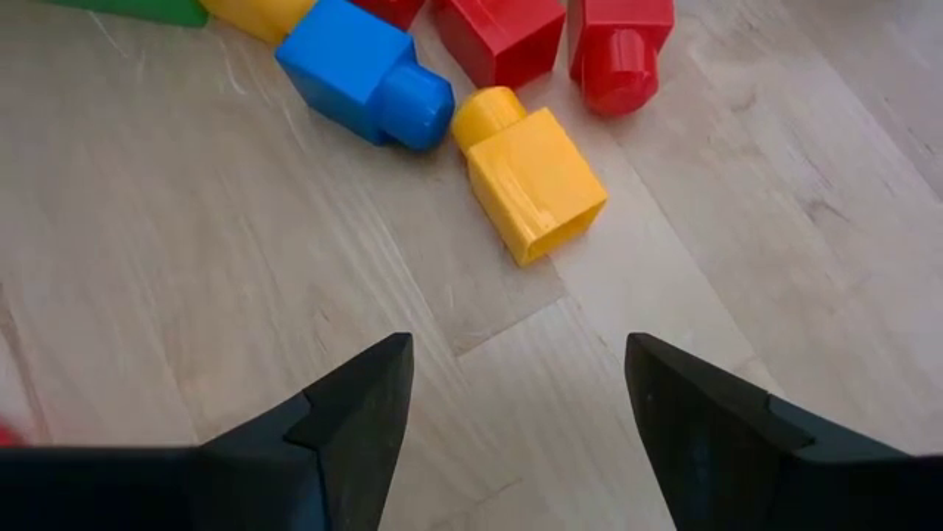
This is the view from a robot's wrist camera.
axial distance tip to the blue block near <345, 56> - 8.2 cm
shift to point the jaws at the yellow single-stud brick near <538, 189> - right: 0.9 cm, up: 2.6 cm
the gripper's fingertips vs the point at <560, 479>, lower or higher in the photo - higher
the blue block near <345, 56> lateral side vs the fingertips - left
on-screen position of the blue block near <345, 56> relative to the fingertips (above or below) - above
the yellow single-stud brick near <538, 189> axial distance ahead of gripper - 5.4 cm
